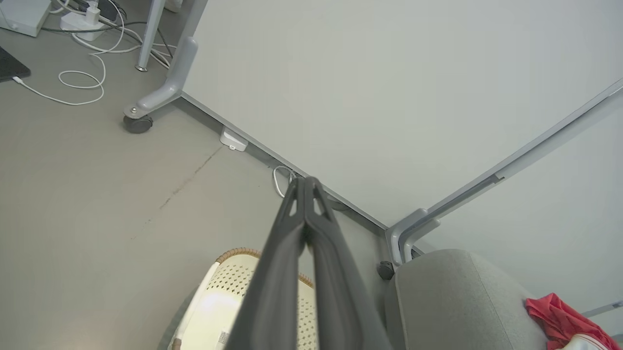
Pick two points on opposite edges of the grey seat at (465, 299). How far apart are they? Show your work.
Real size: about 34.5 cm
Endpoints: (385, 299), (524, 299)
Apparent size = 524 - 385 = 139 px
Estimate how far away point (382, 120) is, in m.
0.722
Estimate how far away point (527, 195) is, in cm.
79.8
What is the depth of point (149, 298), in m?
0.431
